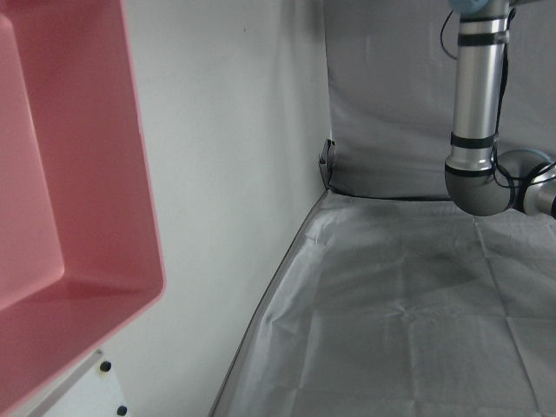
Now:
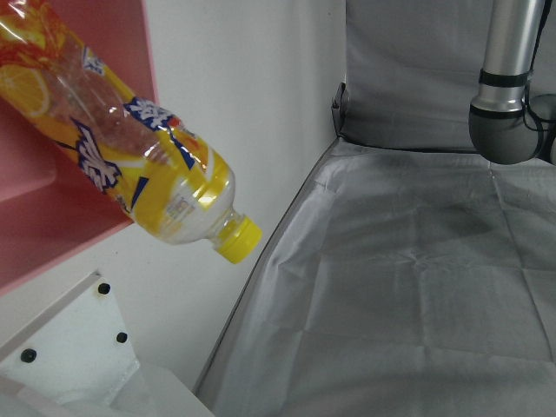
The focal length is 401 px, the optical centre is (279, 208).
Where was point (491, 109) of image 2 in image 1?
[463, 169]
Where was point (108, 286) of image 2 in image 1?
[109, 363]
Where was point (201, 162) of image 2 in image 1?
moved
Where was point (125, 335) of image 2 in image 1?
[125, 408]
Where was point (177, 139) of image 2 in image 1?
moved
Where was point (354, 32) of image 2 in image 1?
[337, 93]
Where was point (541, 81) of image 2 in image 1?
[512, 134]
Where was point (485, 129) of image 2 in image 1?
[459, 186]
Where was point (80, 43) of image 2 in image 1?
moved
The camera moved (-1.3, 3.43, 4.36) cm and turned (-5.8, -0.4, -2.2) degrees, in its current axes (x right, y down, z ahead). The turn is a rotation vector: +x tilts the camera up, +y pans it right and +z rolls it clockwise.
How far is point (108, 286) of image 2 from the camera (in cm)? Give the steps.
Match in image 1: (109, 363)
Lens distortion: small
Without the rotation = (109, 363) rotated by (5.8, 0.4, 2.2) degrees = (113, 311)
Parallax in y = 311 - 286 = 25 px
Pixels from centre = 311 - 208 = 103 px
Depth = (focal length * move down - pixels from centre * move ahead) / parallax = (401 * 3.43 - 103 * 4.36) / 25 = (1375.43 - 449.08) / 25 = 926.35 / 25 = 37.1 cm
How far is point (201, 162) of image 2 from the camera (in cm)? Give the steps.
Match in image 1: it moved, so can't triangulate
Depth by eye: about 23.7 cm
